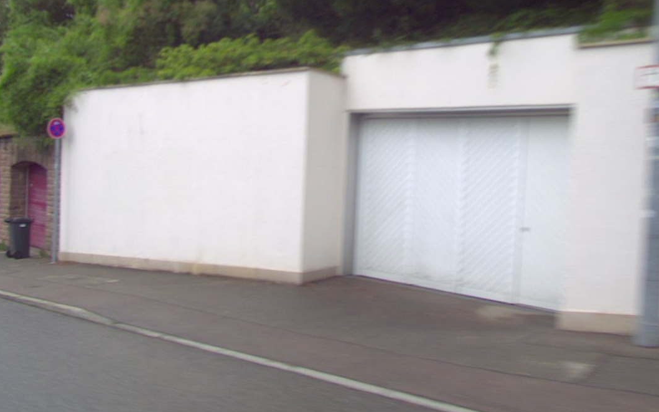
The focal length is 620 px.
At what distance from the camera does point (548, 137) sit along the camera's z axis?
7.66m

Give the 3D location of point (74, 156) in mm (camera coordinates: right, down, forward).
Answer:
(-5401, -1025, 13247)

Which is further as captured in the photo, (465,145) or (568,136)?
(465,145)

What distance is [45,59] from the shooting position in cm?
1416

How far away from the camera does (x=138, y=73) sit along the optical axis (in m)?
12.8

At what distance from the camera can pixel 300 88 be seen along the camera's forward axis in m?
8.89

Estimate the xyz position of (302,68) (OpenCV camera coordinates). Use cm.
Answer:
(-42, -214, 989)

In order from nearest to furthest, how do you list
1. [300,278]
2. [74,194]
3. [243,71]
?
1. [300,278]
2. [243,71]
3. [74,194]

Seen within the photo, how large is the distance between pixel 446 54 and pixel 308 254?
3.34 m

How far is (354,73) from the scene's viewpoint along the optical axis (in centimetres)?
927

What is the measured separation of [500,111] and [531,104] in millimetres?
548

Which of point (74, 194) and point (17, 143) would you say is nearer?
point (74, 194)

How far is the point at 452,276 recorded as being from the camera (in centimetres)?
860

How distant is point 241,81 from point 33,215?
9.33m

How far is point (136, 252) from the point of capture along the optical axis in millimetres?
11752

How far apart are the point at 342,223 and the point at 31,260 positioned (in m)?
9.25

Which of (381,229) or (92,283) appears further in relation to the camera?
(92,283)

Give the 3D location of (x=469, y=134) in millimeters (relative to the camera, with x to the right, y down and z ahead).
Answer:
(1901, -950, 8365)

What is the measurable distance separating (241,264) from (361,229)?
195 centimetres

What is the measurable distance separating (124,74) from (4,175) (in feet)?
19.1

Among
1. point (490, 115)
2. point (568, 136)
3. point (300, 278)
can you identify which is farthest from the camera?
point (300, 278)

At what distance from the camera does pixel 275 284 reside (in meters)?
9.24

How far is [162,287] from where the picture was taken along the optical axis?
9981 mm
